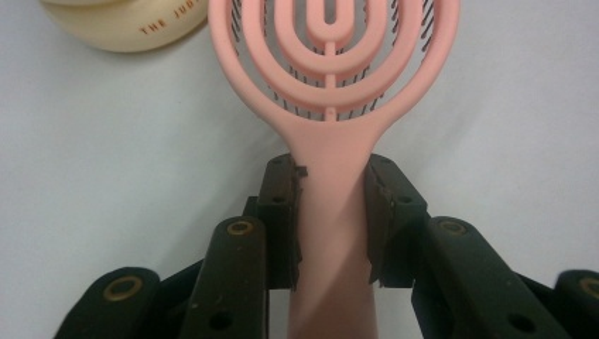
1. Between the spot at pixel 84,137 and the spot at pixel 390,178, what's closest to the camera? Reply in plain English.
Comparing the spot at pixel 84,137 with the spot at pixel 390,178, the nearer to the camera is the spot at pixel 390,178.
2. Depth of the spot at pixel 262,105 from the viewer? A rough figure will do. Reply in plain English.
Relative to the camera, the spot at pixel 262,105 sits at a depth of 83 mm.
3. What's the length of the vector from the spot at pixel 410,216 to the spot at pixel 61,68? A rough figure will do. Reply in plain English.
Measured in 3D, the distance from the spot at pixel 410,216 to the spot at pixel 61,68 is 197 mm.
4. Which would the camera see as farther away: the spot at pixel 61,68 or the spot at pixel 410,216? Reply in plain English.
Given the spot at pixel 61,68 and the spot at pixel 410,216, the farther one from the lens is the spot at pixel 61,68.
